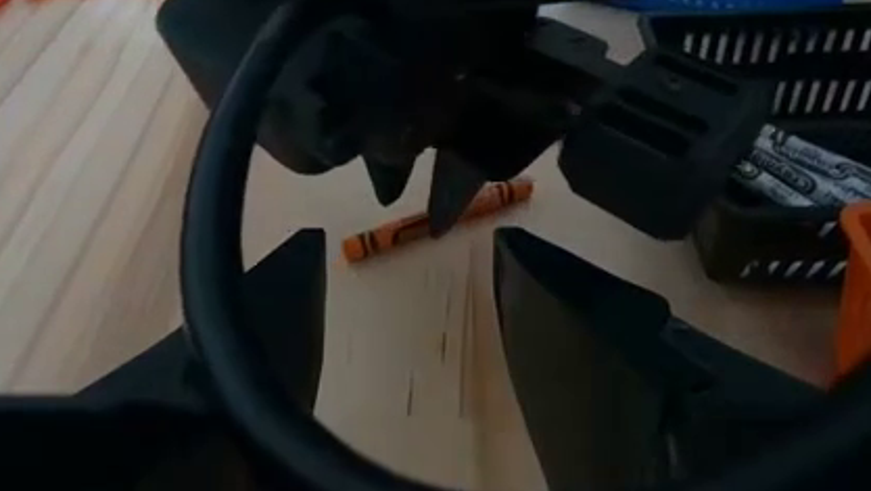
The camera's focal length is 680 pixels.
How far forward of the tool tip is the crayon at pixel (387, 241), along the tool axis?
144 mm

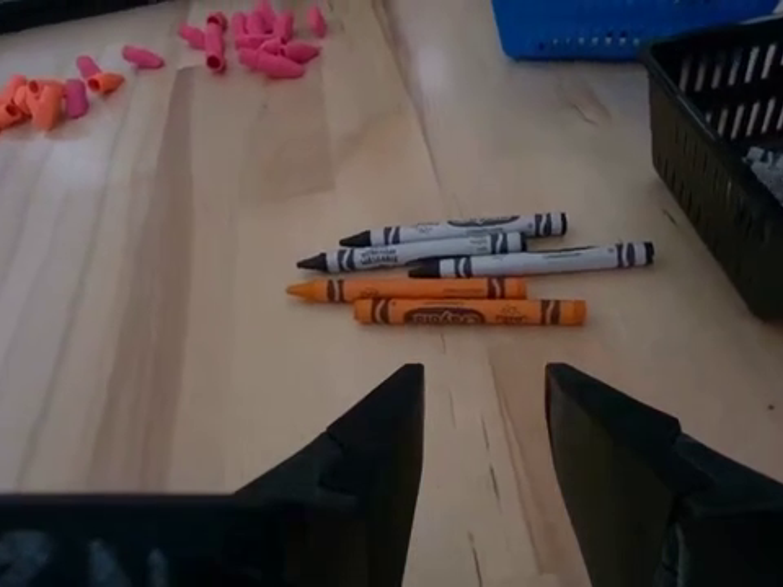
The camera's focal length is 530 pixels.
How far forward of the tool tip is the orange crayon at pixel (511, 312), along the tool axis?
77 mm

